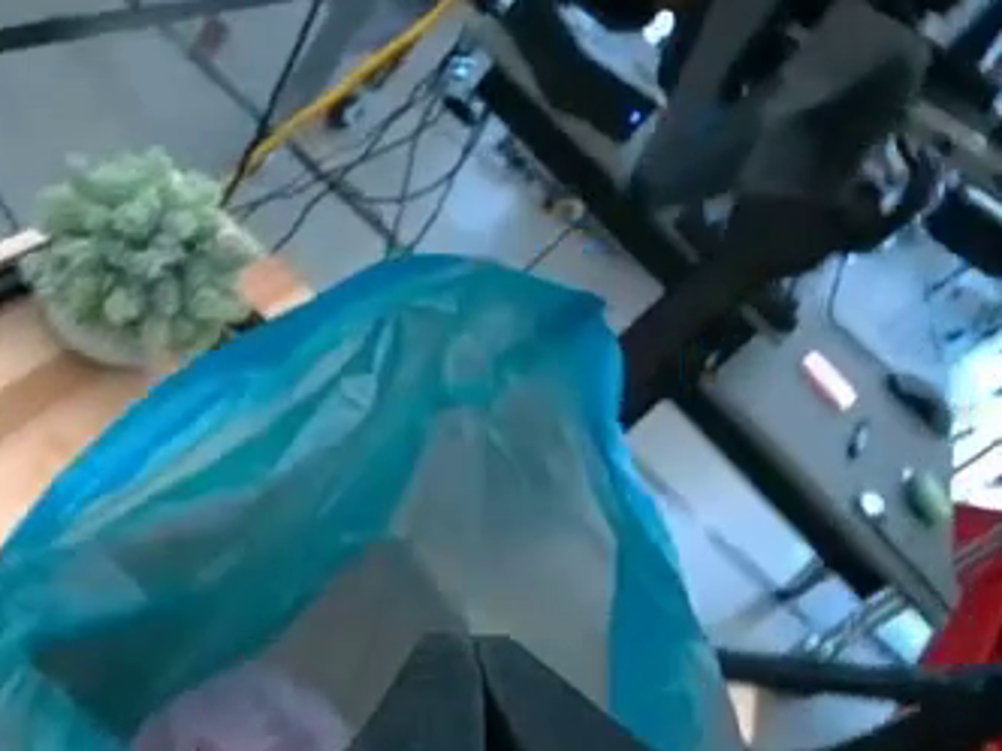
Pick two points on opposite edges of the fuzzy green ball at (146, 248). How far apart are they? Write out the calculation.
True size ≈ 13.2 cm
Opposite edges: (47, 313), (214, 205)
Size in pixels = √((214 − 47)² + (313 − 205)²) = 199 px
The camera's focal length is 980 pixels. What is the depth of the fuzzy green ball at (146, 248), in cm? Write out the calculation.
Distance = focal length × true size ÷ size in pixels = 980 × 13.2 ÷ 199 = 65.0 cm
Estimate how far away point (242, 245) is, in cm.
68.8
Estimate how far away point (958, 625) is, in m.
2.187
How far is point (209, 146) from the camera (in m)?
2.573
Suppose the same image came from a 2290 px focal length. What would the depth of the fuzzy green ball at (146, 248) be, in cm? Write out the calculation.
Distance = focal length × true size ÷ size in pixels = 2290 × 13.2 ÷ 199 = 151.9 cm
